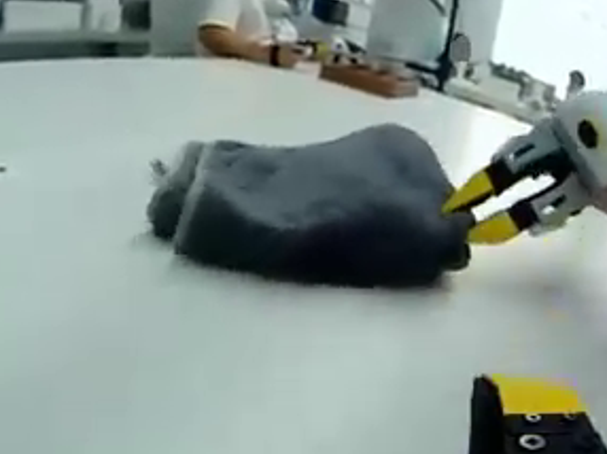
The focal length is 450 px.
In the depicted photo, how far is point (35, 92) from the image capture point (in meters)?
0.60

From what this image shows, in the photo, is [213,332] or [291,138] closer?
[213,332]

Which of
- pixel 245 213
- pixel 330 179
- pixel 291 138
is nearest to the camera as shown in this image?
pixel 245 213

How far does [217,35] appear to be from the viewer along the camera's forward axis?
4.680 ft

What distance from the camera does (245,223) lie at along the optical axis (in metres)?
0.28

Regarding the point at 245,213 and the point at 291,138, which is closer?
the point at 245,213

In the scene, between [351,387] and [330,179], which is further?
[330,179]

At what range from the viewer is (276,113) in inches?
30.55

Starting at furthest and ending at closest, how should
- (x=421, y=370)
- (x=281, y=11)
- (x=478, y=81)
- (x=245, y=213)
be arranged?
(x=478, y=81) → (x=281, y=11) → (x=245, y=213) → (x=421, y=370)

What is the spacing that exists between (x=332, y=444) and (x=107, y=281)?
0.521 feet

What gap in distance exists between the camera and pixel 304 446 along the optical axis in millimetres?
183

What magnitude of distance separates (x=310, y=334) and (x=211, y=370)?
6.7cm

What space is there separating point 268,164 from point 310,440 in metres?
0.21

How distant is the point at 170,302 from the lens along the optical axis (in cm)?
24.9

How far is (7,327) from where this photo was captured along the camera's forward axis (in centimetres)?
18.9

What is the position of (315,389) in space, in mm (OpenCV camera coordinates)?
(8, 81, 216)

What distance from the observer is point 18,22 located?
1.73 metres

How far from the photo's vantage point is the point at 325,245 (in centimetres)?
30.2

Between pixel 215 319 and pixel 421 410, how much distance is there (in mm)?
124

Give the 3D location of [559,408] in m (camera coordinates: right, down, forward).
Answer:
(0.066, 0.046, 0.094)

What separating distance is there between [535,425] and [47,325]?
0.22 metres

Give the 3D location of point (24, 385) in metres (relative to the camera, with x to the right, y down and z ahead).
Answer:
(-0.119, 0.074, 0.163)

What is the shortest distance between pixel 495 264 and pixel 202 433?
0.32m
